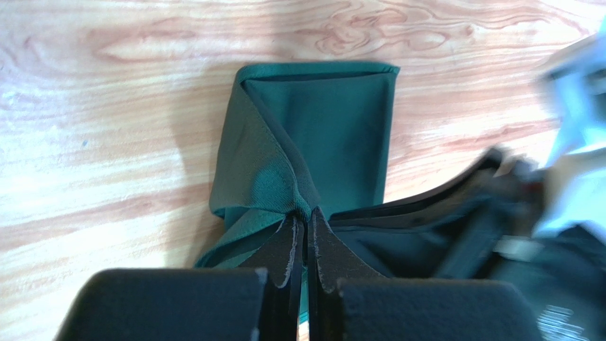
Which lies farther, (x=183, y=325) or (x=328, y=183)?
(x=328, y=183)

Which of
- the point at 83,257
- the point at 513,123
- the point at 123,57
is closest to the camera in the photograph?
the point at 123,57

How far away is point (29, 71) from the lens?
0.467ft

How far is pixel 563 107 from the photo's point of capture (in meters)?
0.112

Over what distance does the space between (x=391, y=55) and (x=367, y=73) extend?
27mm

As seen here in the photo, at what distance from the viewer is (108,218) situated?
0.185 meters

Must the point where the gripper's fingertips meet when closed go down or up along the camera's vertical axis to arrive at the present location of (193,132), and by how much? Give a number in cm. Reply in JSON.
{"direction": "up", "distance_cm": 4.5}

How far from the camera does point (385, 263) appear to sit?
0.175 meters

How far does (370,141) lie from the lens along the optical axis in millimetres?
262

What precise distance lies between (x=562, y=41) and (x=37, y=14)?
0.487 meters

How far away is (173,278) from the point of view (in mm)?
32

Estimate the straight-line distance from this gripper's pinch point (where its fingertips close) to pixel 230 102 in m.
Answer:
0.091

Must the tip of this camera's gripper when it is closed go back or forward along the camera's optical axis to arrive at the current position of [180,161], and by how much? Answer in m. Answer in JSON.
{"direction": "forward", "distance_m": 0.045}

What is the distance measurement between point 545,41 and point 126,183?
0.438 metres

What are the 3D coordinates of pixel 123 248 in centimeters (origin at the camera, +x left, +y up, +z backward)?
(11.9, -4.9, -19.8)

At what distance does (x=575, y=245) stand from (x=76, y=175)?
24.6cm

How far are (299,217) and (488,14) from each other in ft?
0.930

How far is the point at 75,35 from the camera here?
0.145 meters

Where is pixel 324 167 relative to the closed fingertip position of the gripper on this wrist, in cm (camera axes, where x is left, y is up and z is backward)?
(-1.5, 2.4, -9.9)

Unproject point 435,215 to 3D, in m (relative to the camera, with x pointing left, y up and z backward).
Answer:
(-0.063, -0.021, -0.151)

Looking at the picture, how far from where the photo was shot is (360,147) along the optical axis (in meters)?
0.259

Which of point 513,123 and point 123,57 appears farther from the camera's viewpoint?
point 513,123

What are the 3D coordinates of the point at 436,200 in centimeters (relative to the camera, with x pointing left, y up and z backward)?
(-7.3, -1.5, -17.2)

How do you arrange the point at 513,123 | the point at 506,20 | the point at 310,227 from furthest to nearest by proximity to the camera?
the point at 513,123 → the point at 506,20 → the point at 310,227

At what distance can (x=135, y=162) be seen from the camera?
0.593 ft

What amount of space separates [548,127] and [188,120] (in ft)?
1.578

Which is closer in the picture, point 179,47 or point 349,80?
point 179,47
